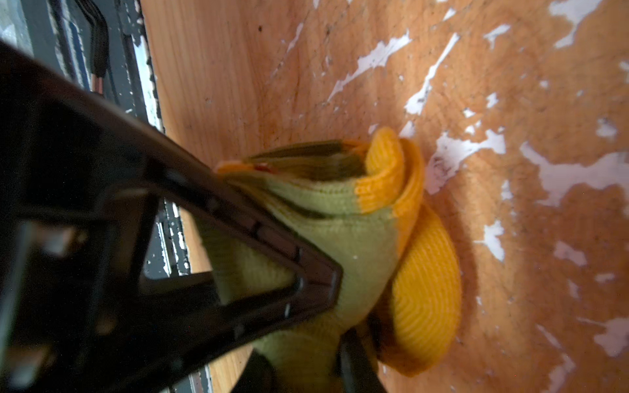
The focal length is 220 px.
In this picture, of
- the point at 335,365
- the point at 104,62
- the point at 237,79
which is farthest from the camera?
the point at 104,62

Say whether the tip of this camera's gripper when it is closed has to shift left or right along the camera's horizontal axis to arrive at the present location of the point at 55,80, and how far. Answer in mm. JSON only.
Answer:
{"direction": "left", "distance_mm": 40}

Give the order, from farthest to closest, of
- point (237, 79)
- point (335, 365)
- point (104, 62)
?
1. point (104, 62)
2. point (237, 79)
3. point (335, 365)

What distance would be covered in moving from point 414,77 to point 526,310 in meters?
0.094

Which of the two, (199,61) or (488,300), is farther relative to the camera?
(199,61)

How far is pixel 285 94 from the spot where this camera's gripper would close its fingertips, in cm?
9.4

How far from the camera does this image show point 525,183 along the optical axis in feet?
0.260

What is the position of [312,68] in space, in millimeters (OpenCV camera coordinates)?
(3, -51, 100)

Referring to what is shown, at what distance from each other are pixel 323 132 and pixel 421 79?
4.4 cm

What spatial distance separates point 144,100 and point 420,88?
0.523ft

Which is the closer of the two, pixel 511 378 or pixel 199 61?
pixel 511 378

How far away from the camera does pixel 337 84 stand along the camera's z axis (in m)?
0.097

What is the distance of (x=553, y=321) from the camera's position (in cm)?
8.2

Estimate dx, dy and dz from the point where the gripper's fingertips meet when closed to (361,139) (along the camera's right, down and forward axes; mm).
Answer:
(25, -71, 2)

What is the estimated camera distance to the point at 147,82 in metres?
0.138

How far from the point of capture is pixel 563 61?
0.072 m

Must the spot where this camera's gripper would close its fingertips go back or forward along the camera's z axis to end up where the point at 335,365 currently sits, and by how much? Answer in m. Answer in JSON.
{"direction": "back", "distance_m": 0.029}

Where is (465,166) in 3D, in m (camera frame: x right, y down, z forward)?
(0.061, -0.009, 0.085)

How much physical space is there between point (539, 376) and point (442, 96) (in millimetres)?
108

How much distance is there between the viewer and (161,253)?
155 millimetres

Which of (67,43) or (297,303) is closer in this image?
(297,303)

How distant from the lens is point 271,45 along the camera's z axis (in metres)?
0.105

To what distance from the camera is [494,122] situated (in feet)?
0.263

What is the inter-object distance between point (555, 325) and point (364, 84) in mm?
112

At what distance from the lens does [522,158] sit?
0.079 meters

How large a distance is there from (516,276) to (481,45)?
0.081 meters

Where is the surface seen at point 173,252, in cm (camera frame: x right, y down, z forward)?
(-9.2, 4.0, 15.1)
